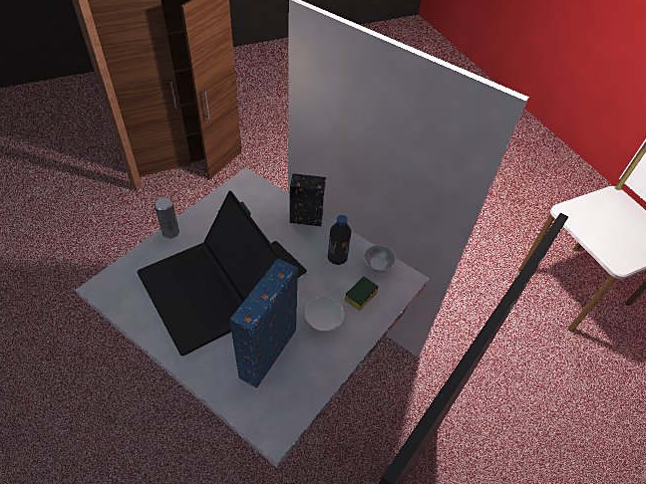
Question: For this image, is the box located at x=265, y=322 less than 0.5m away from the camera? Reply YES or NO.
Answer: NO.

Question: If I drew a straight line from the sponge located at x=361, y=293 to the box located at x=265, y=322, how long would it be? Give it in m. Roughly is fine. Number only.
Answer: 0.4

Question: Distance of the bowl located at x=379, y=258 relative to the can located at x=166, y=217? Give it in m. Roughly is fine. Number only.
Answer: 0.6

Question: Estimate how far pixel x=258, y=305 lies from pixel x=9, y=367 in the physical scene. Give it in m. Roughly is fine. Number only.
Answer: 1.6

Question: What's the distance to the sponge located at x=361, y=293 from the camera position? Give it in m. Roughly is fine. Number only.
Answer: 1.5

Question: How far is pixel x=288, y=238 away from pixel x=178, y=344? Give it in m. Roughly is fine. Number only.
Answer: 0.5

Question: Which is the more distant of pixel x=9, y=367 and the bowl located at x=379, y=258?
Answer: pixel x=9, y=367

